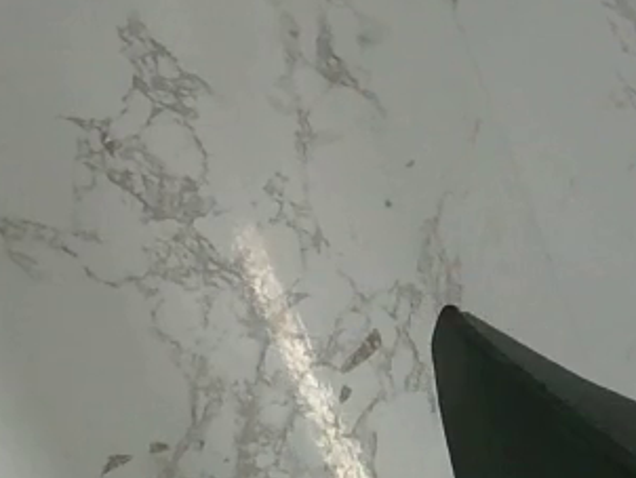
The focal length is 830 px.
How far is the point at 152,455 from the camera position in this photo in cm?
36.2

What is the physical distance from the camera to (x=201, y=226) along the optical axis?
366mm

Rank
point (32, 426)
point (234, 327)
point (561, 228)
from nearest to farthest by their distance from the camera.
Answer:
point (32, 426)
point (234, 327)
point (561, 228)

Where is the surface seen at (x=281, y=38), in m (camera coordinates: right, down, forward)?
(-0.018, -0.091, 0.378)

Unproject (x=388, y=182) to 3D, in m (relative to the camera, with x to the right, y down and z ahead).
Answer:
(0.032, -0.027, 0.402)

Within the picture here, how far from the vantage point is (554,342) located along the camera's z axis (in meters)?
0.44

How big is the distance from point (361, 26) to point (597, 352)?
21.2cm

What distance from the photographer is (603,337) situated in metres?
0.46

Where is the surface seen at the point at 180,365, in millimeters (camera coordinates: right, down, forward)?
(-62, 56, 365)

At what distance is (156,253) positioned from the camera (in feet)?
1.18

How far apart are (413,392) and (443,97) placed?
0.472 ft

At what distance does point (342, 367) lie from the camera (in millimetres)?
397

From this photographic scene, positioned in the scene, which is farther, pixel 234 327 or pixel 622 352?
pixel 622 352

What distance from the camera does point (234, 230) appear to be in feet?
1.22

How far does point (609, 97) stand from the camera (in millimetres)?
451

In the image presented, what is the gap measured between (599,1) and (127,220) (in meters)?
0.27

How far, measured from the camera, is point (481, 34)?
419 millimetres

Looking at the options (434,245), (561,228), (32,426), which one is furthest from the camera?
(561,228)

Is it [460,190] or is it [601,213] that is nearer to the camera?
[460,190]

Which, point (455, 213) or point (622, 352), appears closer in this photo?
point (455, 213)

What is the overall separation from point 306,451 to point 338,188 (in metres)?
0.12

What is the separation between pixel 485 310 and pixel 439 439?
0.07 meters

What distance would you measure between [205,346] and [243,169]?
0.08 meters
